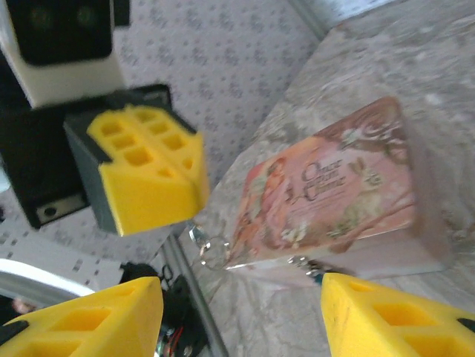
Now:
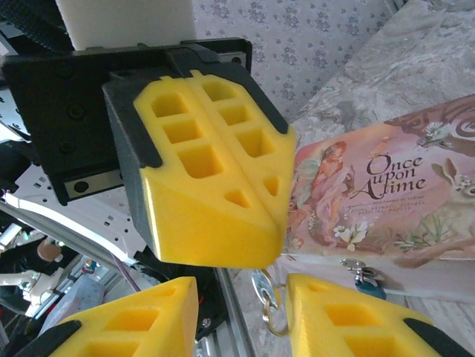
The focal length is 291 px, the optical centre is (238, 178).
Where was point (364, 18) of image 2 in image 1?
[295, 50]
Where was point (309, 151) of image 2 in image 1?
[257, 171]
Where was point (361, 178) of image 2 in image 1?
[299, 186]
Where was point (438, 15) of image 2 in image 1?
[350, 42]
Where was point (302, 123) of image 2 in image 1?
[255, 148]
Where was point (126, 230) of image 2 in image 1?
[97, 272]
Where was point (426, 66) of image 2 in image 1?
[347, 84]
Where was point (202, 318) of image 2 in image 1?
[184, 347]
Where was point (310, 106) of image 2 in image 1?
[261, 132]
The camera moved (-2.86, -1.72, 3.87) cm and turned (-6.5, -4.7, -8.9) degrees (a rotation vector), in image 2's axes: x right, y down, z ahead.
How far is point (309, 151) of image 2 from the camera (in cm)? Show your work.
In image 1: (257, 171)
Lens distortion: small
Corrected for the turn = (257, 171) rotated by (6.5, 4.7, 8.9) degrees = (285, 143)
Parallax in x = 285 - 309 = -24 px
Pixels from centre = 285 - 238 = 47 px
Depth = (focal length * move right - pixels from centre * move ahead) / parallax = (291 * (-2.86) - 47 * 3.87) / (-24) = (-832.26 - 181.89) / (-24) = -1014.15 / (-24) = 42.3 cm
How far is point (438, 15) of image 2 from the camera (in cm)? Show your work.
In image 1: (350, 42)
Lens distortion: small
Corrected for the turn = (350, 42) rotated by (6.5, 4.7, 8.9) degrees = (411, 16)
Parallax in x = 411 - 438 = -27 px
Pixels from centre = 411 - 238 = 173 px
Depth = (focal length * move right - pixels from centre * move ahead) / parallax = (291 * (-2.86) - 173 * 3.87) / (-27) = (-832.26 - 669.51) / (-27) = -1501.77 / (-27) = 55.6 cm
